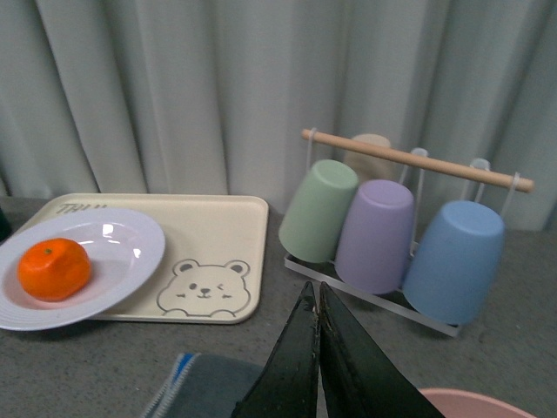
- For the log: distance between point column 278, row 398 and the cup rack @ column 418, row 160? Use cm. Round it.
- 38cm
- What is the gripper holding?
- The gripper doesn't appear to be holding anything.
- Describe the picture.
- A dark gripper points over a grey surface with an orange fruit on a white plate, a cream tray with a bear drawing, pastel cups on a rack, a folded dark cloth and part of a pink dish, in front of a grey curtain.
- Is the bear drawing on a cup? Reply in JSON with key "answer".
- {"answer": "no"}
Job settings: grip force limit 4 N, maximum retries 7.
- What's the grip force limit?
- 4 N
